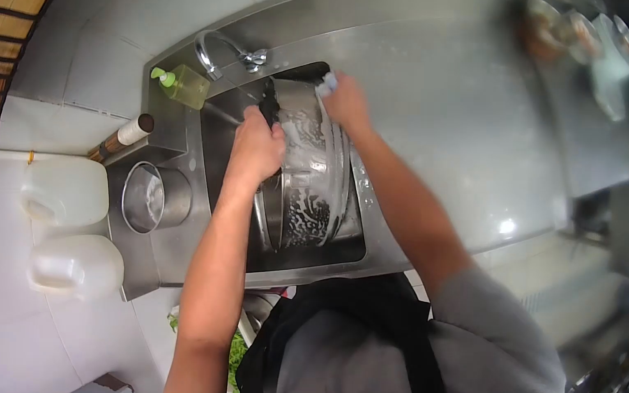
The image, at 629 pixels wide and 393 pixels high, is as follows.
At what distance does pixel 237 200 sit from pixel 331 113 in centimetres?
22.1

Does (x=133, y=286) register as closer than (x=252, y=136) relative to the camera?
No

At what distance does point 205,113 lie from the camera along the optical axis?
23.97 inches

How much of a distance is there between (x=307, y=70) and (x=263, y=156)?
37.3 centimetres

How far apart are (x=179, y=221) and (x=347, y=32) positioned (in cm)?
63.0

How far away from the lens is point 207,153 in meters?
0.61

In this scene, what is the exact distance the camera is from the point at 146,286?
591 millimetres

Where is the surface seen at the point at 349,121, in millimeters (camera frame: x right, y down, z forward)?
(53, -113, 371)

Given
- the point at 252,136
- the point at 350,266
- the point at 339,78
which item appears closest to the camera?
the point at 252,136

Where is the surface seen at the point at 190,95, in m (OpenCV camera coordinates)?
(-0.315, -0.261, 0.555)

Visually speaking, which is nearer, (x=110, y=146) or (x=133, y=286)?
(x=110, y=146)

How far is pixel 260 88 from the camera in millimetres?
592

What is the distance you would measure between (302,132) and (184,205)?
1.229 ft

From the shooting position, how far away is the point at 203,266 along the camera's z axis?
273mm

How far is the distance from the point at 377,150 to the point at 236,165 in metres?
0.19

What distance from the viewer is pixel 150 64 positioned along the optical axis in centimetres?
46.8

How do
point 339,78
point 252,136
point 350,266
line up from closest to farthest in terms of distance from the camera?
1. point 252,136
2. point 339,78
3. point 350,266

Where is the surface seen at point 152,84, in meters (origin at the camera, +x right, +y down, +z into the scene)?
(-0.395, -0.277, 0.483)

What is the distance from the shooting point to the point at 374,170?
35.8 cm

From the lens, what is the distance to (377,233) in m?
0.51

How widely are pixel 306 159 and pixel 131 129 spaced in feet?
1.24

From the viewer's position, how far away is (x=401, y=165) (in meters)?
0.33
